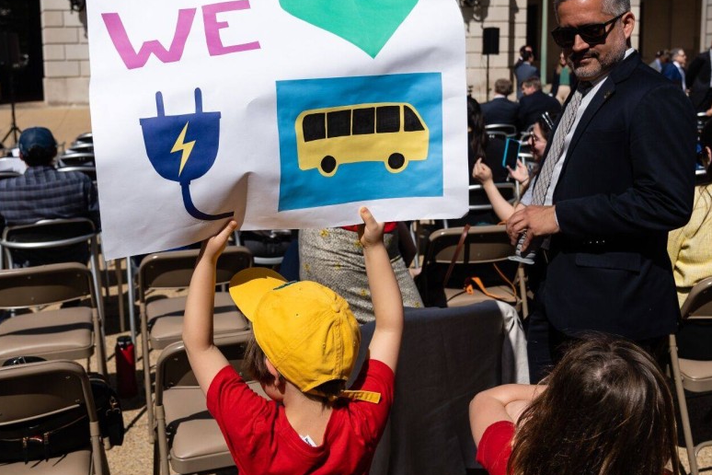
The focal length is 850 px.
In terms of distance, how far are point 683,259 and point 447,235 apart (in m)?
1.40

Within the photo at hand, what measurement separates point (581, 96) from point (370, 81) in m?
1.08

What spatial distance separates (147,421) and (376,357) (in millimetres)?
2579

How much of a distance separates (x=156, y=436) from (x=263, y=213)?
149cm

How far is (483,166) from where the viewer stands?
3.05m

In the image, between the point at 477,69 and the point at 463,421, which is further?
the point at 477,69

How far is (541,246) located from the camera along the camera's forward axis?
3.05m

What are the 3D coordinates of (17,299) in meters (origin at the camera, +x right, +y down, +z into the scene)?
(-1.79, 0.33, 4.49)

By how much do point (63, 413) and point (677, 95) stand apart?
236 cm

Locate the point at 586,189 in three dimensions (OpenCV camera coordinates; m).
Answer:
(0.76, -0.16, 2.82)

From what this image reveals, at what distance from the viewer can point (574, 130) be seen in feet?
9.39

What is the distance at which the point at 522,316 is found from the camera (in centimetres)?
536

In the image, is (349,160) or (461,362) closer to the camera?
(349,160)

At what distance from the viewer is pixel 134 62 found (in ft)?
6.60

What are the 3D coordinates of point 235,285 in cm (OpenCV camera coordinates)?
(-32, 13, 226)

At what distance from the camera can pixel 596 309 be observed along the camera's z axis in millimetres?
2872

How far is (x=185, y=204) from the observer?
211 cm

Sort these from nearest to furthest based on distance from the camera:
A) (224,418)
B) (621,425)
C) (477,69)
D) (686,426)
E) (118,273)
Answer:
(621,425)
(224,418)
(686,426)
(118,273)
(477,69)

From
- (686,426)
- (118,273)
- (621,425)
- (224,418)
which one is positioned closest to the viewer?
(621,425)

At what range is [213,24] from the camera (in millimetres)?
2065

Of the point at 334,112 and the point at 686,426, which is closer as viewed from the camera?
the point at 334,112

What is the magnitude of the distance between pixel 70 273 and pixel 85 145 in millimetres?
5962

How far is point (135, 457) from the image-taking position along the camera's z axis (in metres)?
4.13
